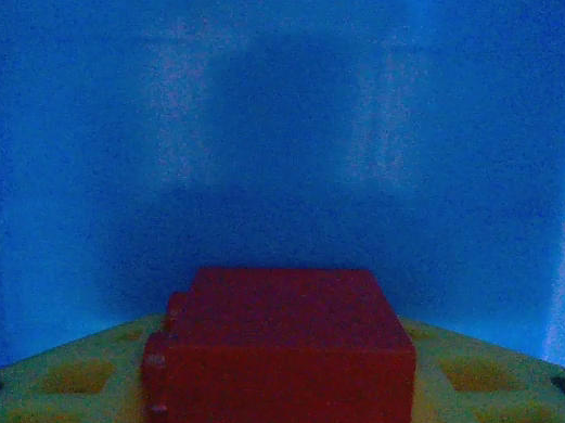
Question: from the fingertips, is the red lego at (x=282, y=342) under 6.5cm away
Return a boolean.
Answer: true

